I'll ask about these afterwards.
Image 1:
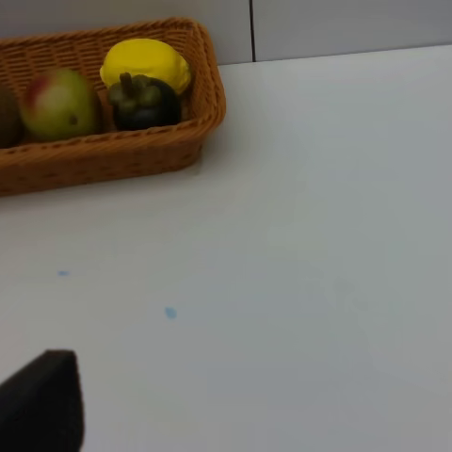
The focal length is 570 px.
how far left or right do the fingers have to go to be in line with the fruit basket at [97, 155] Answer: 5.9 in left.
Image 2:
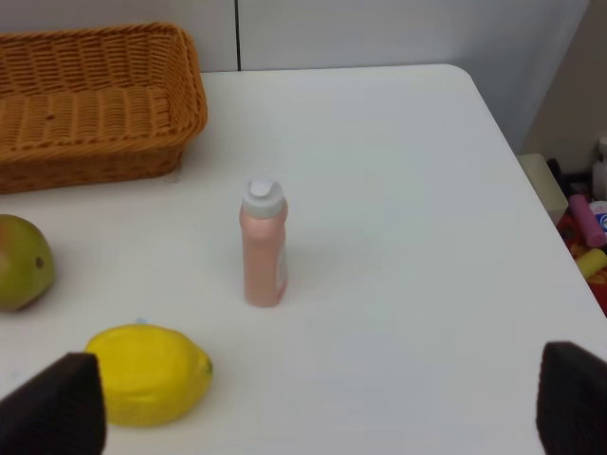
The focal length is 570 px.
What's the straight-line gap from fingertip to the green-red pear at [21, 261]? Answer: 14.0 in.
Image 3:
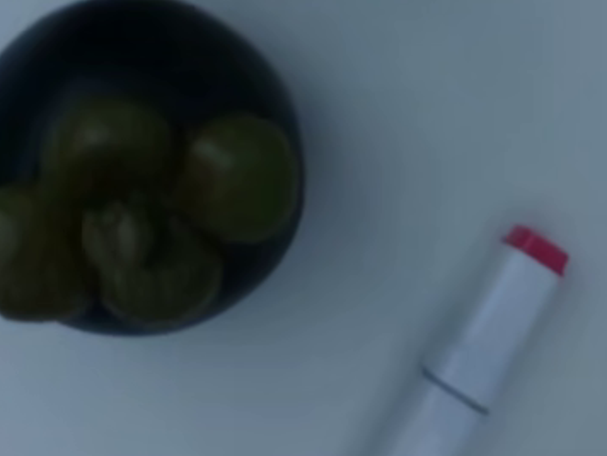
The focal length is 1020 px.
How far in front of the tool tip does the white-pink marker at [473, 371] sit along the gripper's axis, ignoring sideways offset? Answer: 3.9 in.
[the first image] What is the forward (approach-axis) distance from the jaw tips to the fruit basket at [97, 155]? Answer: 15.0 in.
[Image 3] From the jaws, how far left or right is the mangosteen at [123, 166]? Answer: 1.4 in left.
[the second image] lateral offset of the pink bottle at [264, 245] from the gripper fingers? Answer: 1.3 in left.
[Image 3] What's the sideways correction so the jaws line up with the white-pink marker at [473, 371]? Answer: 1.4 in right.
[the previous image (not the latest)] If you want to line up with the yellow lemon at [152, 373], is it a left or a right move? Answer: Left.
